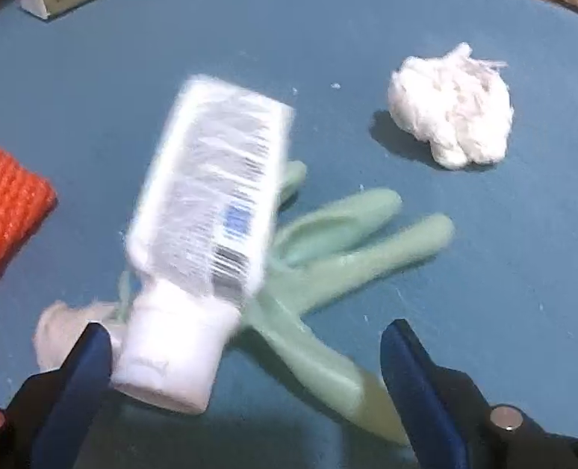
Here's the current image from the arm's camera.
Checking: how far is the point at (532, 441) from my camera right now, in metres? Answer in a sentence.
The point at (532, 441) is at a depth of 0.067 metres.
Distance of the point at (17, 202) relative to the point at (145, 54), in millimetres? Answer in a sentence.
The point at (145, 54) and the point at (17, 202) sit about 161 millimetres from each other.
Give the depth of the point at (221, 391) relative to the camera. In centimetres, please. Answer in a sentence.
Measured from the camera, the point at (221, 391) is 14.8 centimetres away.
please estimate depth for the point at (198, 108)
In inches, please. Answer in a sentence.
In this image, the depth of the point at (198, 108) is roughly 6.0 inches.
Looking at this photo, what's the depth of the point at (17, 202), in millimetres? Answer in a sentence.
The distance between the lens and the point at (17, 202) is 183 millimetres.
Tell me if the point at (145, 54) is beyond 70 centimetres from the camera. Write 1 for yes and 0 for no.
0
